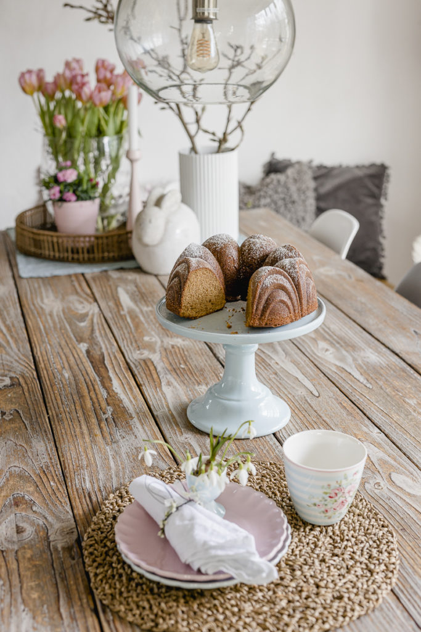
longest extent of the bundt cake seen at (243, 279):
0.21 meters.
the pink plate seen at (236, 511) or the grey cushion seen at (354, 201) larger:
The grey cushion.
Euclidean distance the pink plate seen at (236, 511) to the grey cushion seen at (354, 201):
2.16 meters.
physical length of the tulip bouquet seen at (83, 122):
0.36 meters.
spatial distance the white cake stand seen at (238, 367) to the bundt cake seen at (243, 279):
0.13 meters.
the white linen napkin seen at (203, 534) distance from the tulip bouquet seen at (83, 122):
1.29 meters.
